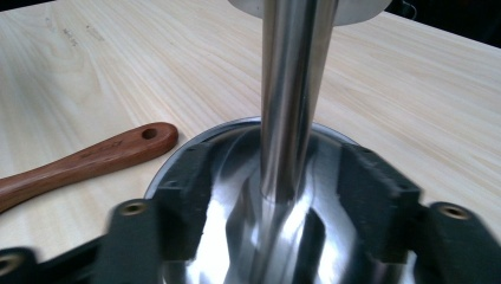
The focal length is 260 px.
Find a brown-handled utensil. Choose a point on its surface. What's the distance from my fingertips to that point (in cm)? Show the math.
Where the fingertips would meet: pixel (270, 156), depth ~ 11.2 cm
Brown-handled utensil: pixel (138, 144), depth ~ 15.9 cm
Forward = object depth - fingertip depth = 15.9 - 11.2 = 4.7 cm
Right of the fingertips ~ -7.8 cm
Down from the fingertips ~ -0.5 cm
Straight-line distance = sqrt(forward**2 + right**2 + down**2) = sqrt(4.7**2 + (-7.8)**2 + (-0.5)**2) = 9.1 cm
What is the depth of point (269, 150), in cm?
8.9
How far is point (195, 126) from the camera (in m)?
0.188
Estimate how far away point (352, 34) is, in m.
0.285
